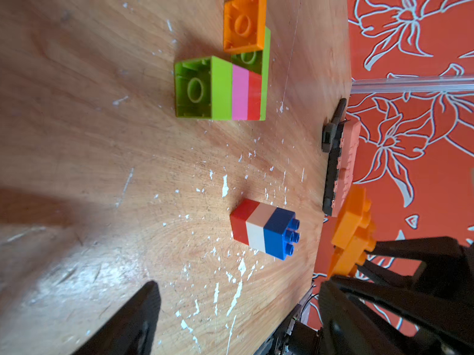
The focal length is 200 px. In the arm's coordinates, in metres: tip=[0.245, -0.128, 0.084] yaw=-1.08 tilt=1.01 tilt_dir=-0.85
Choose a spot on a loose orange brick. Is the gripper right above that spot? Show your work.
Loose orange brick: at (245, 27)
Spot straight below the gripper: (147, 242)
Gap right in the image ≈ 0.082 m
Gap up in the image ≈ 0.132 m
Image right, in the arm's axes = (cos(yaw), sin(yaw)) = (cos(-1.08), sin(-1.08)) = (0.471, -0.882)
Image up, in the arm's axes = (-sin(yaw), cos(yaw)) = (0.882, 0.471)
Move = gap right × image right + gap up × image up = 0.082 × (0.471, -0.882) + 0.132 × (0.882, 0.471) = (0.155, -0.010) m
Target = tip + move = (0.245, -0.128) + (0.155, -0.010) = (0.400, -0.138) m
Distance to move = √(0.155² + (-0.010)²) = 0.155 m
Lined up (within 0.02 m)? 0.155 ≥ 0.02, so no
